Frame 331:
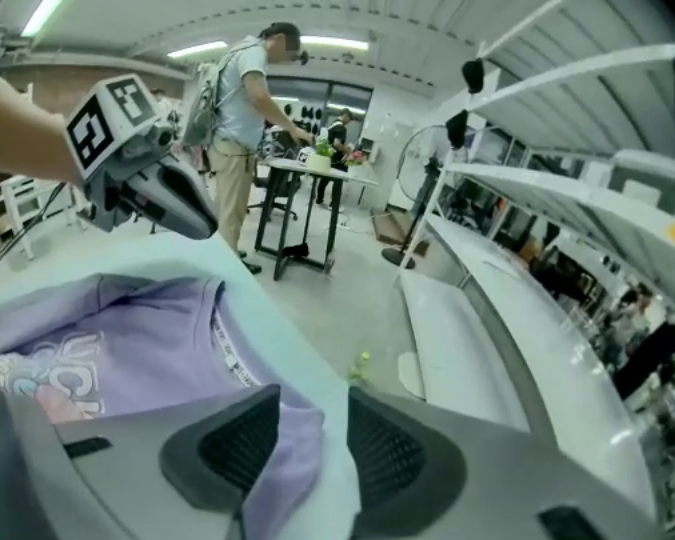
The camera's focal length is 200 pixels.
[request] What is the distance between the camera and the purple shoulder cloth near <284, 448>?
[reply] 10.5 cm
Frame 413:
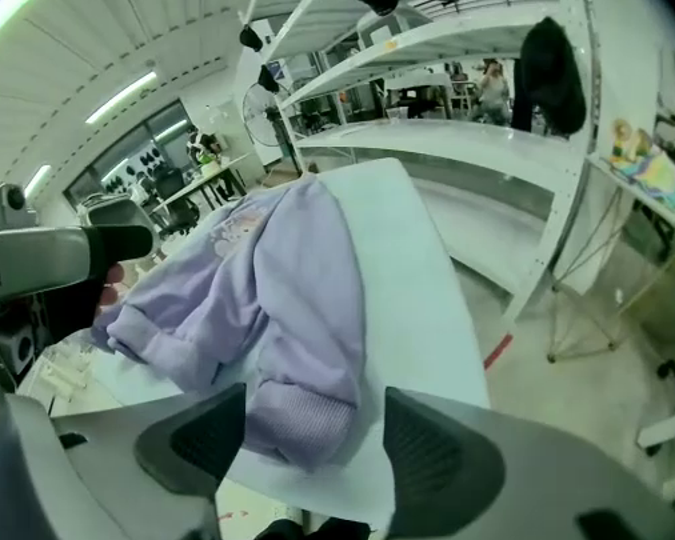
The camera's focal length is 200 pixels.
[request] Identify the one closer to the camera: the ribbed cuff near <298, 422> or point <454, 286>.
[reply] The ribbed cuff near <298, 422>
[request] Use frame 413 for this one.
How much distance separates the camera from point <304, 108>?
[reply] 401.7 cm
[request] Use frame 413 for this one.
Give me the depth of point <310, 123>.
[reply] 427.2 cm
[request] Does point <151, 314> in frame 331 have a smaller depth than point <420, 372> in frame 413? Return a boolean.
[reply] False
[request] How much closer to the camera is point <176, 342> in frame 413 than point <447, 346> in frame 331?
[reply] 82.0 cm
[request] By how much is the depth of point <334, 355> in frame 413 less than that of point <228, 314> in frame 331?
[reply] 6.5 cm
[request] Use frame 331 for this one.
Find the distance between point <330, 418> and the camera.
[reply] 13.6 cm
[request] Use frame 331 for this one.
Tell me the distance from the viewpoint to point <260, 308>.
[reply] 21.6 cm
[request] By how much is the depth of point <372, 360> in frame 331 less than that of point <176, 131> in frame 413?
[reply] 207.9 cm
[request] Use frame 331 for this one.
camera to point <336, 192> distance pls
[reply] 130.6 cm
